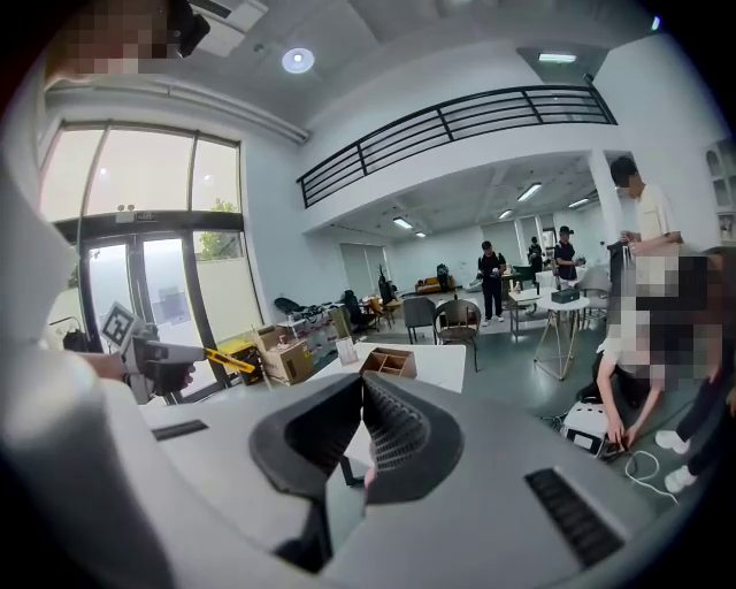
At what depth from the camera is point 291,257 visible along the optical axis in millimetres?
3253

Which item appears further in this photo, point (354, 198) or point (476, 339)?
point (354, 198)

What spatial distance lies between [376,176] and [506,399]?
10.801 feet

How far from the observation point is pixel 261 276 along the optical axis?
269.5 cm

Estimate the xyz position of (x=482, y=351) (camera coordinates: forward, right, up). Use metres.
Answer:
(1.879, 1.436, -0.769)

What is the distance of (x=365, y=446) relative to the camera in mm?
400

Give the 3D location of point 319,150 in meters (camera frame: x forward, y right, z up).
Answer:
(3.176, -1.057, 3.082)

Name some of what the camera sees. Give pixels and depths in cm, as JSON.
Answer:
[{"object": "box", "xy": [390, 362], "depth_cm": 71.4}]

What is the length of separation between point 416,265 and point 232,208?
544.1cm

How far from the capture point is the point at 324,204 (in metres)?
3.151

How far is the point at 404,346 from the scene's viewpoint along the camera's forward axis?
1008 millimetres

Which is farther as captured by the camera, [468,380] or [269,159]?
[269,159]

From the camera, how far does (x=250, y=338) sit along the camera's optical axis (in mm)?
2559

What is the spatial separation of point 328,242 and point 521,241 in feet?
19.948

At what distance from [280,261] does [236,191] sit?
63.69 inches

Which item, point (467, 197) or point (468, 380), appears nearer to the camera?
point (468, 380)

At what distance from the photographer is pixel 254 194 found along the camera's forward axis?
2.638 m

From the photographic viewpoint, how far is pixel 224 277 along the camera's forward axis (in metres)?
2.380
